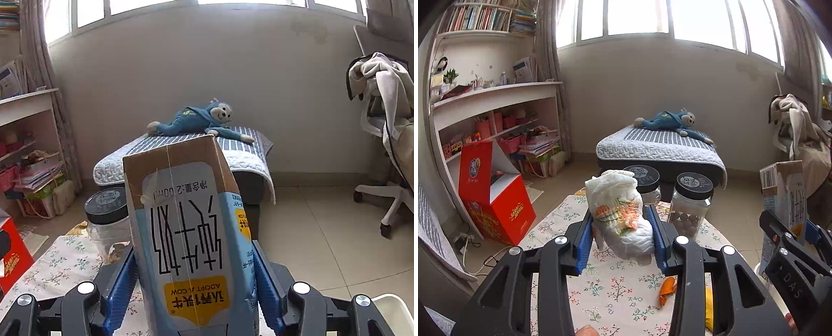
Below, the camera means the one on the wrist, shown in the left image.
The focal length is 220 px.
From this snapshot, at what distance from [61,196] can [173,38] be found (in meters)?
1.085

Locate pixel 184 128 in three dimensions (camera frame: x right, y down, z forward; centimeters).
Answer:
(-9.4, -16.5, 90.0)

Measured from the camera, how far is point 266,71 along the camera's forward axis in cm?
104.2

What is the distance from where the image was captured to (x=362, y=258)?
65.7cm

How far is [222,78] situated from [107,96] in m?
0.652

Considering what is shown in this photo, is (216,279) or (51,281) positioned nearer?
(216,279)

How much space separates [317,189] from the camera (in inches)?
46.60

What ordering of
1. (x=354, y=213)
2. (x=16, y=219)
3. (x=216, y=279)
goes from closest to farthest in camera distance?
(x=216, y=279)
(x=354, y=213)
(x=16, y=219)

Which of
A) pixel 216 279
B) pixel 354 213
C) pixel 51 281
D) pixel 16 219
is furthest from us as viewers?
pixel 16 219

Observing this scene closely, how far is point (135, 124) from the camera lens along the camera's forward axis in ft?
3.929

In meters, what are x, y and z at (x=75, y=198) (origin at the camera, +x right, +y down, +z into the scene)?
(-0.855, 0.184, 1.253)

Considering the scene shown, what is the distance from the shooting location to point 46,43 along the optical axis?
35.02 inches

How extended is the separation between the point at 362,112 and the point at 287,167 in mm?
549

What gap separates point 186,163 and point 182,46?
3.707 feet

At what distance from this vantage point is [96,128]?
1215mm

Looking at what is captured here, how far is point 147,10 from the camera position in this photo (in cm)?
95.7

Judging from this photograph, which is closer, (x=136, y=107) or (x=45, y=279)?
(x=45, y=279)

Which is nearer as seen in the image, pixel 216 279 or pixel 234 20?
pixel 216 279

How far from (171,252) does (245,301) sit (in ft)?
0.126

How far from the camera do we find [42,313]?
0.172ft

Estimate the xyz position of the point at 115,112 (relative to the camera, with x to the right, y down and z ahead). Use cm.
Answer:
(-52.1, -32.9, 117.6)

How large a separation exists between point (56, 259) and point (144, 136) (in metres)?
0.649

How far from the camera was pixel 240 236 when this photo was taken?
91 millimetres
